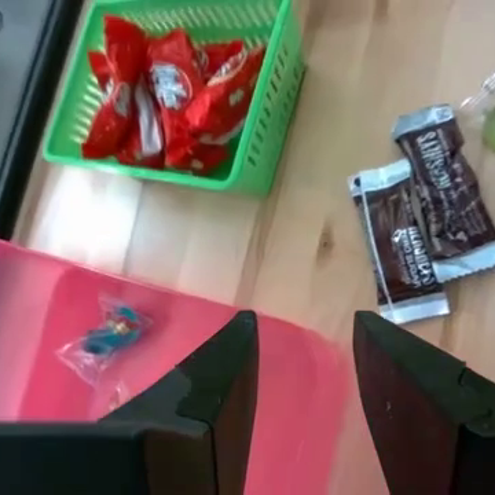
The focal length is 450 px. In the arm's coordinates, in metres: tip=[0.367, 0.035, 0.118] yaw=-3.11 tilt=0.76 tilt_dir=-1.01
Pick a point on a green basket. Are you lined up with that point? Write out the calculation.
Green basket: at (172, 90)
Going straight down, the gripper lands at: (397, 354)
Error right in the picture ≈ -0.108 m
Error up in the picture ≈ 0.153 m
Picture right, in the arm's axes = (cos(yaw), sin(yaw)) = (cos(-3.11), sin(-3.11)) = (-1.000, -0.032)
Picture up, in the arm's axes = (-sin(yaw), cos(yaw)) = (0.032, -1.000)
Move = error right × picture right + error up × picture up = -0.108 × (-1.000, -0.032) + 0.153 × (0.032, -1.000) = (0.113, -0.150) m
New position = tip + move = (0.367, 0.035) + (0.113, -0.150) = (0.480, -0.115) m
Distance to move = √(0.113² + (-0.150)²) = 0.188 m
Lined up (within 0.02 m)? 0.188 ≥ 0.02, so no
